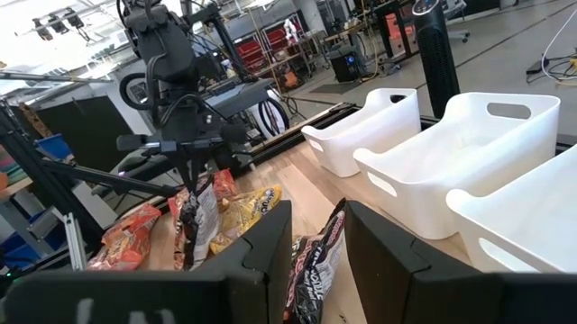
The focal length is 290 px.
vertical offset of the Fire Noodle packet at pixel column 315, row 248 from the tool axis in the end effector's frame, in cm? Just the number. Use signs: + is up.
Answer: -12.7
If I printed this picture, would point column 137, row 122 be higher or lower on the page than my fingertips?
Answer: Higher.
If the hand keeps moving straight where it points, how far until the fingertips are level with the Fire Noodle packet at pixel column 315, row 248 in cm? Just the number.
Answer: 14.7
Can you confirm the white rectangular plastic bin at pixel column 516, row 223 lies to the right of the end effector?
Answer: Yes.
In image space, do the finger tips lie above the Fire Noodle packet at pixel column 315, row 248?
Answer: Yes.
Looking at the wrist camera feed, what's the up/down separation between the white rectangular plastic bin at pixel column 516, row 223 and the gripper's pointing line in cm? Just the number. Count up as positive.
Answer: -8.8
